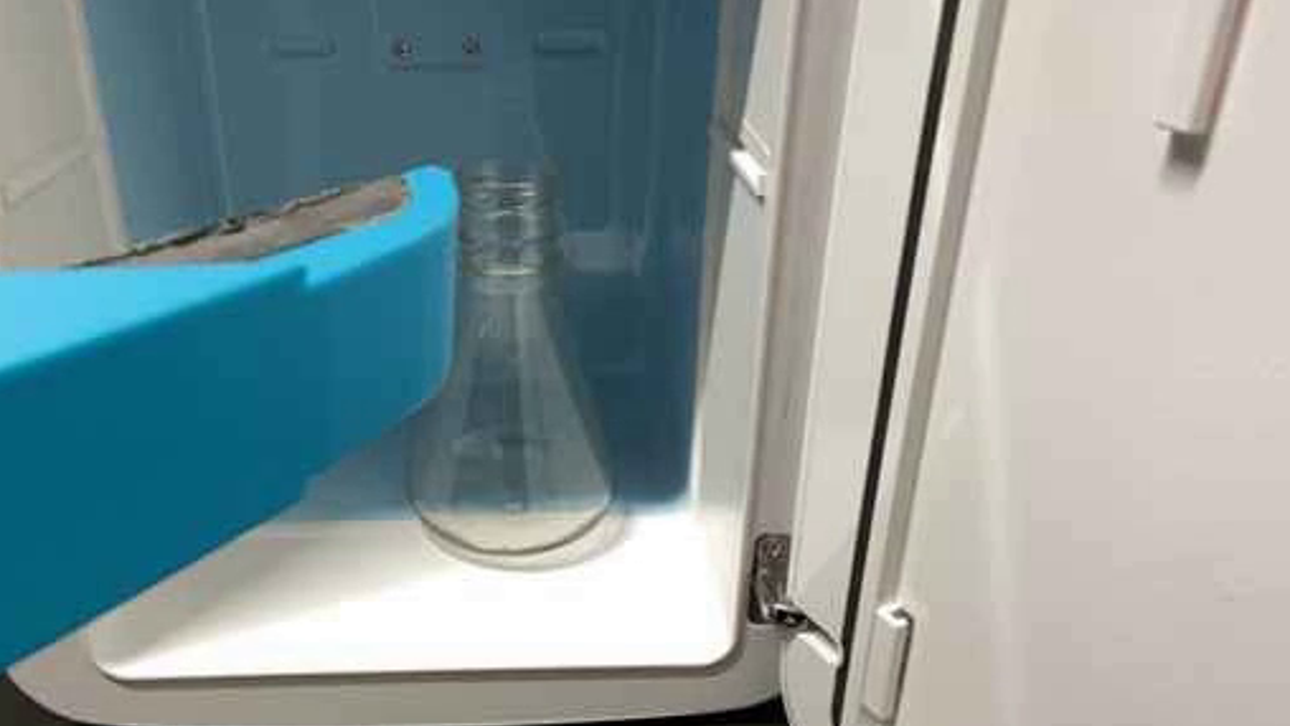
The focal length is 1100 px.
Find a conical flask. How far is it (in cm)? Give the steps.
Pixel: (506, 465)
Edges: (510, 171), (510, 567)
Span in pixels = 567 - 171 = 396 px
Actual span: about 15.1 cm
Depth = focal length * actual span / span in pixels = 1100 * 15.1 / 396 = 41.9 cm
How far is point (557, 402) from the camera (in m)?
0.43
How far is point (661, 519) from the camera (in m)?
0.45
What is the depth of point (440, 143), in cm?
39.7
